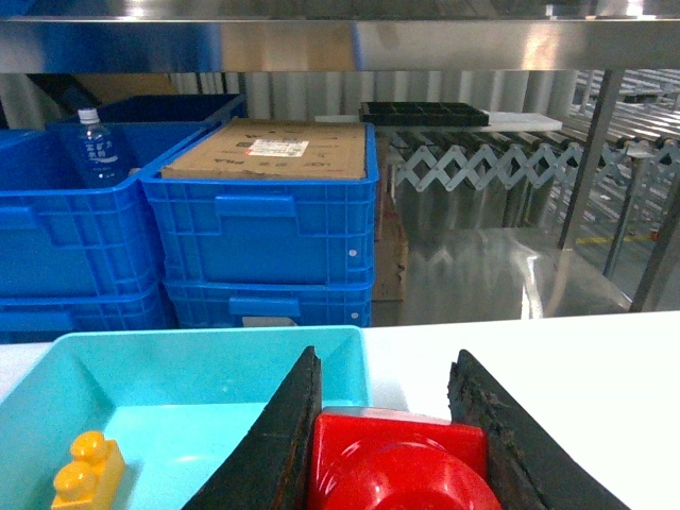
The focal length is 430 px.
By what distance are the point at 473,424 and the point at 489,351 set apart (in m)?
0.523

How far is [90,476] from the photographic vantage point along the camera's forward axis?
0.354 m

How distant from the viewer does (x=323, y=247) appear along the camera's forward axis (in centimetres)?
59.8

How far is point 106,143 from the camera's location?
817mm

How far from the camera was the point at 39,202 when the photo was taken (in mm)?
523

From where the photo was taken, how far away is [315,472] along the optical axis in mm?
79

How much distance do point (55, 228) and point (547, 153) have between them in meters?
1.475

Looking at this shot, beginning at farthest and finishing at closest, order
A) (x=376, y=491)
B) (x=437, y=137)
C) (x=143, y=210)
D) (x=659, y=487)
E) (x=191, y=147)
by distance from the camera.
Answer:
(x=437, y=137) > (x=191, y=147) > (x=143, y=210) > (x=659, y=487) > (x=376, y=491)

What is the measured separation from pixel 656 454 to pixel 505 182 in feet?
3.971

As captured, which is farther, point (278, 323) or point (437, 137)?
point (437, 137)

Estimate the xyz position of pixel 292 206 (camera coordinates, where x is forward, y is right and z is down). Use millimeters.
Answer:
(553, -70, -76)

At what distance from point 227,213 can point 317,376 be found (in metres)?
0.504

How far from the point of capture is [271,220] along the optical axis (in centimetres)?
57.8

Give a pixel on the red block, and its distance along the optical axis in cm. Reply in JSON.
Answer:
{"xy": [397, 469], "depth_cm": 6.6}

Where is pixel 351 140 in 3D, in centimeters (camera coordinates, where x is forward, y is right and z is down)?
(79.7, 0.9, -23.4)

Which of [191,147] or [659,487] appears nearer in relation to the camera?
[659,487]

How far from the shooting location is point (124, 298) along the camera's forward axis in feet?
1.945

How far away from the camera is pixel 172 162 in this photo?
0.637m
